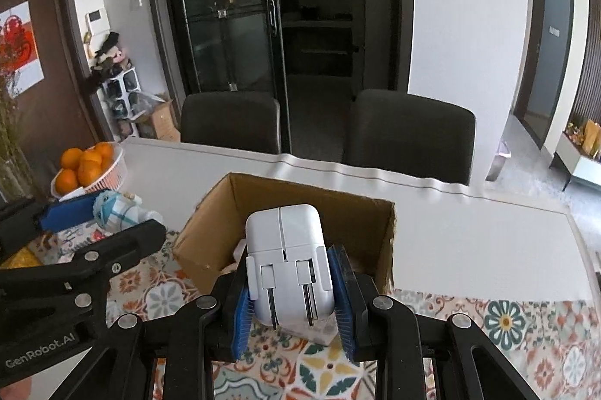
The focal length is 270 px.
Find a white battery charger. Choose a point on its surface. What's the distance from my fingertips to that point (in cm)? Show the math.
Where the fingertips would meet: pixel (295, 257), depth ≈ 12.9 cm
White battery charger: pixel (290, 287), depth ≈ 8.3 cm
Ahead = object depth − fingertip depth = 8.3 − 12.9 = -4.6 cm
Right of the fingertips ≈ -0.2 cm
Down from the fingertips ≈ -0.3 cm
Total distance = √(ahead² + right² + down²) = √((-4.6)² + (-0.2)² + (-0.3)²) = 4.6 cm
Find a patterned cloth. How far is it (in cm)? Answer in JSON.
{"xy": [293, 390], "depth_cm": 26.9}
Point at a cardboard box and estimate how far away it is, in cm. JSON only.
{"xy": [358, 222], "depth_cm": 34.4}
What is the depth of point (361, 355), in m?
0.06
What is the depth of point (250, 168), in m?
0.64
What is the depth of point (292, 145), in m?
2.06
